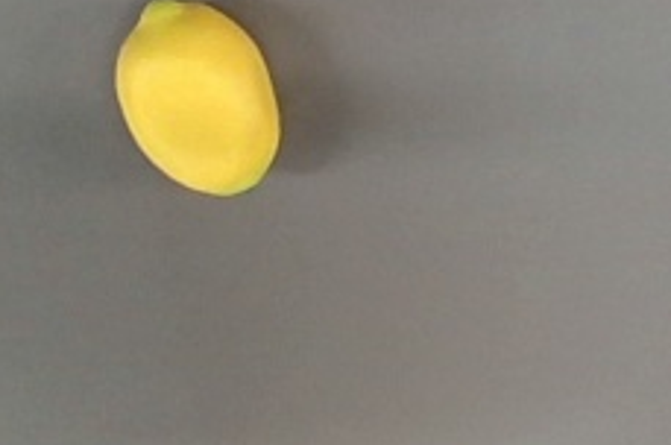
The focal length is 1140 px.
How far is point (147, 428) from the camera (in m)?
0.591
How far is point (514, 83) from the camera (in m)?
0.525
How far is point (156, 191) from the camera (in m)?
0.547
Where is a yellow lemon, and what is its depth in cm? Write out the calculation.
Position in the image: (200, 109)
Endpoints: (128, 119), (267, 73)
Size in pixels = sqrt((267 - 128)**2 + (119 - 73)**2) = 146 px
Physical size ~ 6.2 cm
Distance = focal length * physical size / size in pixels = 1140 * 6.2 / 146 = 48.4 cm
